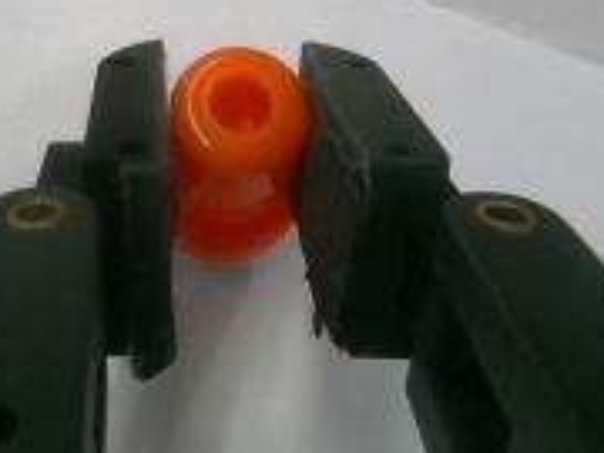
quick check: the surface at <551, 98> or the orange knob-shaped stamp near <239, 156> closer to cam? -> The orange knob-shaped stamp near <239, 156>.
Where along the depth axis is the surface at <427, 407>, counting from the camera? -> 8.5 cm or so.
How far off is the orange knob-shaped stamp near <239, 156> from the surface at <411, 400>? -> About 3.8 cm.
